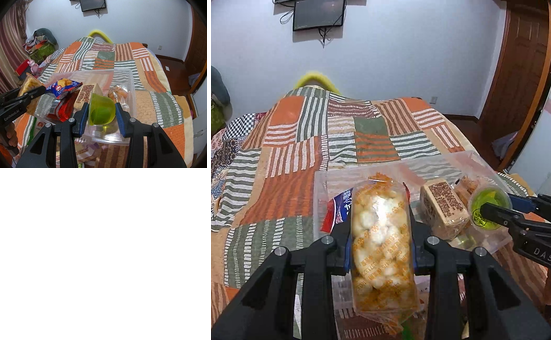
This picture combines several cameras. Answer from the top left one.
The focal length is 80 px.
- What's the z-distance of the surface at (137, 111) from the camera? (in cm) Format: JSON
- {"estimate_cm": 16.4}
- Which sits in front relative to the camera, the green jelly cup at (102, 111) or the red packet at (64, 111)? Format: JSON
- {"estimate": "green jelly cup"}
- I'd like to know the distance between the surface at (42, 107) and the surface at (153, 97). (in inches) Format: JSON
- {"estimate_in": 14.7}
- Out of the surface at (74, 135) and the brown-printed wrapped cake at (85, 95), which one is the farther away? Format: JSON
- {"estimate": "brown-printed wrapped cake at (85, 95)"}
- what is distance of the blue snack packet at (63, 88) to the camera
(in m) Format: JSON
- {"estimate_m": 0.180}
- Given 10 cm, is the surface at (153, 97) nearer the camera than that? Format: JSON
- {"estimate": false}
